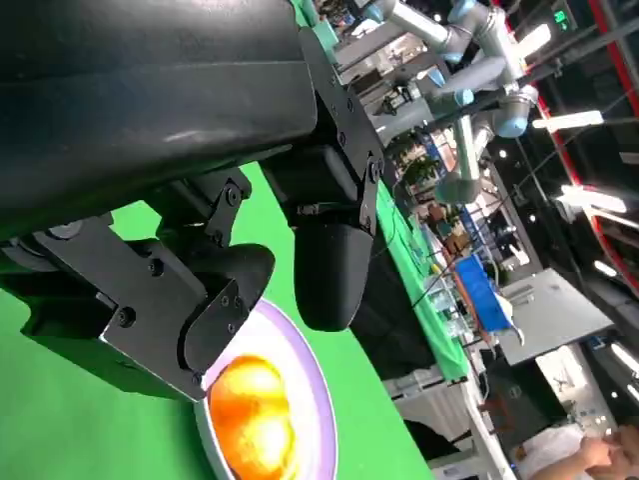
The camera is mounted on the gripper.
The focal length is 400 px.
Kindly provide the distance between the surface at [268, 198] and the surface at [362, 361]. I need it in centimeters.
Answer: 31.2
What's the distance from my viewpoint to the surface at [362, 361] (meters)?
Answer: 0.658
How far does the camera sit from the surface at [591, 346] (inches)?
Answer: 207.1
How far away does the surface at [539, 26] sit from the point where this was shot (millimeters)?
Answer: 3902
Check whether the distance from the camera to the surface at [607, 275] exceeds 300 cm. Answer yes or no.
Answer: yes
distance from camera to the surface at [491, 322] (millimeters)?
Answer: 1160
